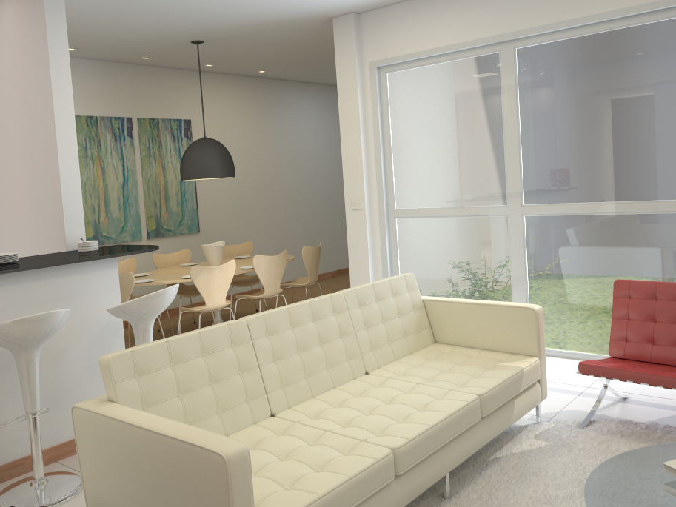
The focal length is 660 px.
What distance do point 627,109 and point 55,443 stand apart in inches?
181

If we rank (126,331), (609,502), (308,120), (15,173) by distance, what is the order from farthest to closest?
1. (308,120)
2. (126,331)
3. (15,173)
4. (609,502)

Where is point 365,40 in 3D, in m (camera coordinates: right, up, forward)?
(0.27, 2.06, 6.25)

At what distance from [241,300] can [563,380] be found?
527cm

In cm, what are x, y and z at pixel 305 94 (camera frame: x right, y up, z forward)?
(-52, 254, 1033)

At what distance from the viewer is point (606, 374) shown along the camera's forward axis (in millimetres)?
3865

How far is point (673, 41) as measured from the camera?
468cm

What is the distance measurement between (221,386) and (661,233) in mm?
3550

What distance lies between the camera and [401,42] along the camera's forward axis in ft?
19.7

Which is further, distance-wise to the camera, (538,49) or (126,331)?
(126,331)

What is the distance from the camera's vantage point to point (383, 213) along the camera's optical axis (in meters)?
6.39

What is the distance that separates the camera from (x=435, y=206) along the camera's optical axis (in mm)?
6086

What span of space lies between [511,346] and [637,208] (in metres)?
1.72

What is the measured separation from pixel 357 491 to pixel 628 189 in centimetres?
352

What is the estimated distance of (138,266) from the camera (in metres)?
8.02

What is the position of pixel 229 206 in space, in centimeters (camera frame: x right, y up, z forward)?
(-152, 67, 915)

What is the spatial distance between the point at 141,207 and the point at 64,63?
352cm

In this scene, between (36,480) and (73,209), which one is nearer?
(36,480)

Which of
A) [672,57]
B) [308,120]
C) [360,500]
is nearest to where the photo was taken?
[360,500]

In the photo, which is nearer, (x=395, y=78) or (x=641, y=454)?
(x=641, y=454)

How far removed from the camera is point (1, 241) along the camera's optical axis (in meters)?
5.34

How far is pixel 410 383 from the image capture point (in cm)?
365

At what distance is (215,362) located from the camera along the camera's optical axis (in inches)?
122
